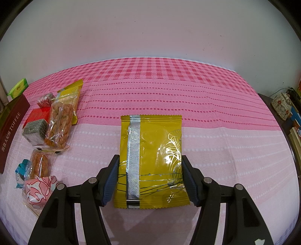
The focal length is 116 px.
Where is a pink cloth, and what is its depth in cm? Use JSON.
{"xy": [169, 90], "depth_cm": 20.7}
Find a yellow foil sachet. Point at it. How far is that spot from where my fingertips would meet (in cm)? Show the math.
Where the fingertips would meet: at (150, 159), depth ≈ 12.9 cm
Yellow foil sachet: at (150, 160), depth ≈ 10.3 cm
Forward = object depth − fingertip depth = 10.3 − 12.9 = -2.6 cm
Right of the fingertips ≈ 0.0 cm
Down from the fingertips ≈ -0.7 cm
Straight-line distance = √(forward² + right² + down²) = √((-2.6)² + 0.0² + (-0.7)²) = 2.7 cm
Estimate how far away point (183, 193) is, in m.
0.092
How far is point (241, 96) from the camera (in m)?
0.217
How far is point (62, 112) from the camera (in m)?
0.136
